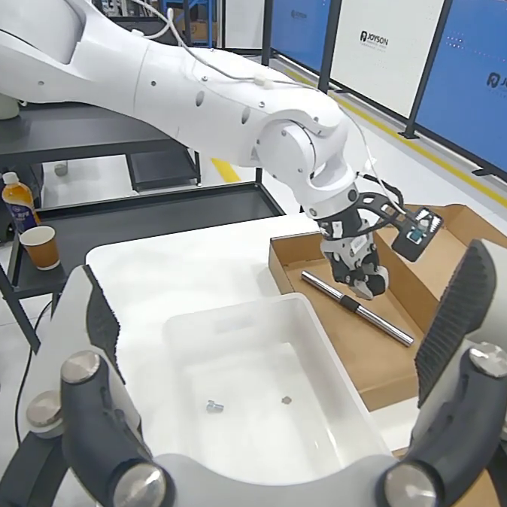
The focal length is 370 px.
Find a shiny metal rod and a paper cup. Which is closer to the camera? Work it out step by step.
Shiny metal rod: at (357, 308), depth ≈ 59.3 cm
Paper cup: at (40, 247), depth ≈ 77.1 cm
Depths: 59.3 < 77.1
Closer to the camera: shiny metal rod
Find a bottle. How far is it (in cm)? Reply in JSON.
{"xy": [18, 201], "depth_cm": 79.3}
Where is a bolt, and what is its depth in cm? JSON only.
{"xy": [214, 406], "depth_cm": 45.6}
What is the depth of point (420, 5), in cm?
230.0
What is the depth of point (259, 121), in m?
0.387
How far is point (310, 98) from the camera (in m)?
0.408
